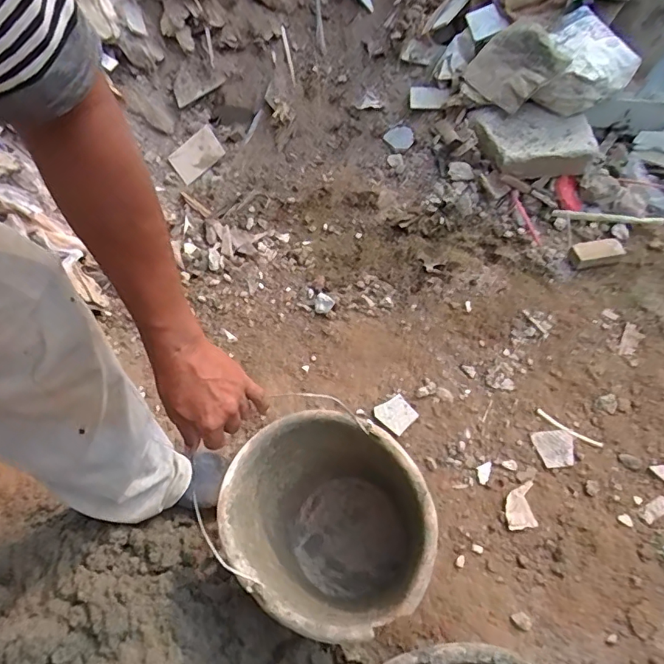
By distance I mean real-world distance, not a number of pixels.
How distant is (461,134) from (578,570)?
97.3cm

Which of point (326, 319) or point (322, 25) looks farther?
point (322, 25)

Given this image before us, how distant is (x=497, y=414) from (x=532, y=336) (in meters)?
0.219

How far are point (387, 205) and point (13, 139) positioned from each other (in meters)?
0.847

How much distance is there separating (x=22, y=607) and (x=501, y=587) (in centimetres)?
67.7

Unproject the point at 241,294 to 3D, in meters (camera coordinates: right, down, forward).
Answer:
(-0.201, -0.083, 1.076)

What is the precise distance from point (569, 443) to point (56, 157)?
90.1 cm

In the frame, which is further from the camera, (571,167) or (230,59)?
(230,59)

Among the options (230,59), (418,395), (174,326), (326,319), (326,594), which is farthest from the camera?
(230,59)

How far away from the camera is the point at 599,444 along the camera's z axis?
2.970 ft

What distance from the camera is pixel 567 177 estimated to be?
45.15 inches

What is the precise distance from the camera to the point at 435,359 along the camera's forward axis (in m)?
0.996

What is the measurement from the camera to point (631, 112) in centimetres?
118.0

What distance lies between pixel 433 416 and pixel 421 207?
547mm

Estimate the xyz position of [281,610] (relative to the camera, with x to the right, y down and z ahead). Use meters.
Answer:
(-0.059, 0.323, 0.563)

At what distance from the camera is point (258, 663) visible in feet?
2.221

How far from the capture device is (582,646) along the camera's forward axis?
0.709m

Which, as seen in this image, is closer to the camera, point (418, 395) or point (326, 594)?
point (326, 594)

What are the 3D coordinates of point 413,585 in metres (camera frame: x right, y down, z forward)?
(0.094, 0.292, 0.560)

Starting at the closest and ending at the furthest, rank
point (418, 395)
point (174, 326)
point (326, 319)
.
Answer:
point (174, 326) < point (418, 395) < point (326, 319)

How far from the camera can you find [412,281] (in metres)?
1.090

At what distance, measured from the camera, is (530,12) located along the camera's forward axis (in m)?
1.166

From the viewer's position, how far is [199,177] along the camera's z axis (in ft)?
4.198
